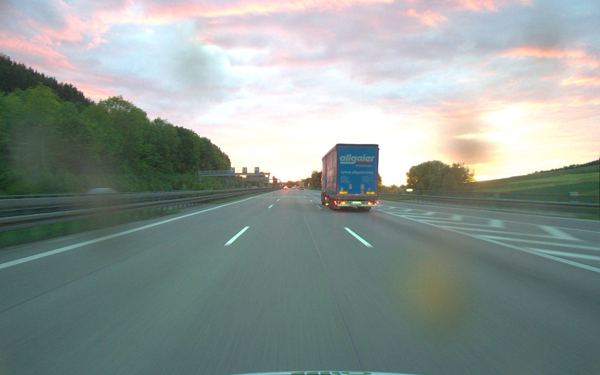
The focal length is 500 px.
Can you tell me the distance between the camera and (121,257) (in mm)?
10792

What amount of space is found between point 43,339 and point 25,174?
2935 inches

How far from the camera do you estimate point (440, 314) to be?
6093 mm

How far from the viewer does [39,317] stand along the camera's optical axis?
19.5 feet

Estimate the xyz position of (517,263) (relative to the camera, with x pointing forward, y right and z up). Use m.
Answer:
(10.09, 4.36, -1.45)

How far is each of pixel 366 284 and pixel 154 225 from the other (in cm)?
1361

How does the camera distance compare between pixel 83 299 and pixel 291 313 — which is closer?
pixel 291 313

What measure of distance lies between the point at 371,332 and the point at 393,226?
568 inches

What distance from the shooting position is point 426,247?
13123mm

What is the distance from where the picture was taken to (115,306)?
639cm

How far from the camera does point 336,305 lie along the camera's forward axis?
6.53 metres

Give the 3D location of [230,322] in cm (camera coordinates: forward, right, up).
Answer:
(576, -79, -146)

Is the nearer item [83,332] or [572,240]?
[83,332]

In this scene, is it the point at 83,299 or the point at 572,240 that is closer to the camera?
the point at 83,299

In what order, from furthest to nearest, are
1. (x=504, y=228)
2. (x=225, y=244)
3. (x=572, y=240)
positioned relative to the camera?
(x=504, y=228)
(x=572, y=240)
(x=225, y=244)

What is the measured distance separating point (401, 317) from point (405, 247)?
6.93m

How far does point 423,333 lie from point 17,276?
6812 millimetres

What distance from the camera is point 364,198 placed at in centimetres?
3253

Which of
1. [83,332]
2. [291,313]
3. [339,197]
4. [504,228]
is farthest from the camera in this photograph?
[339,197]

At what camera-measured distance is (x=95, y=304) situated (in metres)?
6.47

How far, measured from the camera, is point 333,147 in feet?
111

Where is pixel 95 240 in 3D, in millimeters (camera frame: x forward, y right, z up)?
(14140, -5710, -1399)

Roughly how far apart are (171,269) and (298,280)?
2.48 metres
